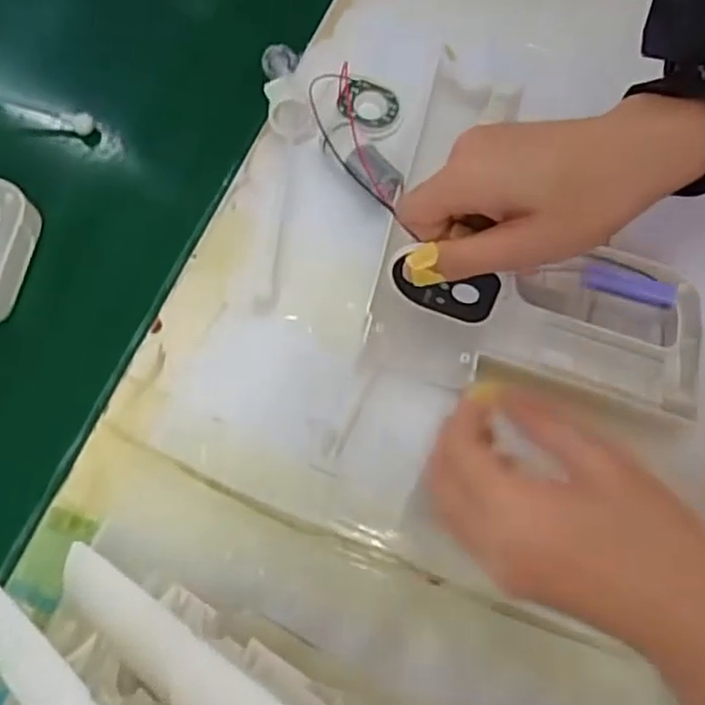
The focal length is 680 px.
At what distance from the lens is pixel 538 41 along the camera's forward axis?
1.469ft

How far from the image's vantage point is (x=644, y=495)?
276 mm

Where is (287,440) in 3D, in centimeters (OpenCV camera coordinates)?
(-3.4, 4.4, 37.7)

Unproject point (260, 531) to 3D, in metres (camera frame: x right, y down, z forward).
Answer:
(-0.046, 0.087, 0.364)

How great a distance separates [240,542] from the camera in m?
0.362

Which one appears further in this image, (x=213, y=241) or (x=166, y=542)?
(x=213, y=241)

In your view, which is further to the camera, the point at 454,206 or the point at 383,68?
the point at 383,68

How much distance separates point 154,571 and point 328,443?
4.11 inches

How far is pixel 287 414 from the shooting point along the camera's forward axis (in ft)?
1.249

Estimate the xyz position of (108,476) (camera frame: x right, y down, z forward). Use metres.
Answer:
(-0.127, 0.062, 0.375)

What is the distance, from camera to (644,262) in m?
0.376

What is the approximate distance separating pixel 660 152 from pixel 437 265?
10.6 cm

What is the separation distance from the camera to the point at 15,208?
0.415 metres

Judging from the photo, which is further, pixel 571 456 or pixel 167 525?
pixel 167 525

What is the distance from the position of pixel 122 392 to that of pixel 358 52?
264mm

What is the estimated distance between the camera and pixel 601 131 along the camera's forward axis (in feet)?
0.951

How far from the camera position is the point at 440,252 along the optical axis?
0.304 m

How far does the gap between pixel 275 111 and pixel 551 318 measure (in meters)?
0.206

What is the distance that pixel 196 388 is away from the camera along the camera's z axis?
15.18 inches

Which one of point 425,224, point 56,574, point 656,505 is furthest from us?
point 56,574

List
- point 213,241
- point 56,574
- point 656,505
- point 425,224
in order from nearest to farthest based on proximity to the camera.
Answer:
point 656,505 < point 425,224 < point 56,574 < point 213,241

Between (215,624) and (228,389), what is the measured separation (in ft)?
0.380

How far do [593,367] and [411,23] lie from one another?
270mm
